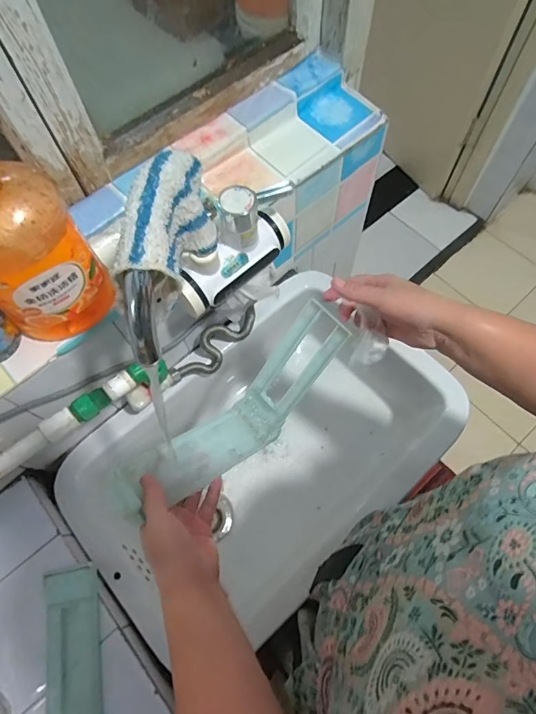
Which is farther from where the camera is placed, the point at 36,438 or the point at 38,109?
the point at 36,438

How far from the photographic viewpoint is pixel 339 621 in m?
0.342

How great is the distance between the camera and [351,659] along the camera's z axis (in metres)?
0.296

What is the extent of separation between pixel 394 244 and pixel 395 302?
1.326m

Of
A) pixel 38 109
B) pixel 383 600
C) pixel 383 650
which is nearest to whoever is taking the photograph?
pixel 383 650

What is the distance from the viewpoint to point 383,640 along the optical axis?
27.4 cm

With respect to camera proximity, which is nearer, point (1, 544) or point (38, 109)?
point (38, 109)

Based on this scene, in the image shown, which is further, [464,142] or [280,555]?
[464,142]

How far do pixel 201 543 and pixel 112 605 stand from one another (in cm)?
26.5

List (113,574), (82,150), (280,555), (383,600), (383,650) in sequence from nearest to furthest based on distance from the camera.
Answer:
(383,650) → (383,600) → (82,150) → (113,574) → (280,555)

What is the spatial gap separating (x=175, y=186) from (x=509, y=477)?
31.7 centimetres

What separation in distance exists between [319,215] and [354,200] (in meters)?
0.083

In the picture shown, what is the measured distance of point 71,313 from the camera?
18.79 inches

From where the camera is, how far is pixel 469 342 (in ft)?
1.329

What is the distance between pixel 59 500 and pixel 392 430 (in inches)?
23.91

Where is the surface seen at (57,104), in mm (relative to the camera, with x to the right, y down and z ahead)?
(-230, -275, 461)

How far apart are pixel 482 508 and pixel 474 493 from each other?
15 millimetres

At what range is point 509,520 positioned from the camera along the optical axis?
0.852 feet

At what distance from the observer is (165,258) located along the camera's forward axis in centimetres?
29.7

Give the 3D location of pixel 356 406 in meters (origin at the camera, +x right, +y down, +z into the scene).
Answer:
(0.182, 0.102, 0.866)

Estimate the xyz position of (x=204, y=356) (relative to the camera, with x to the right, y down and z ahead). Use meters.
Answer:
(-0.110, -0.001, 0.735)

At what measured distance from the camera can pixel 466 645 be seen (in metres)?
0.237

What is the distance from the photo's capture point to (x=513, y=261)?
1.650 meters
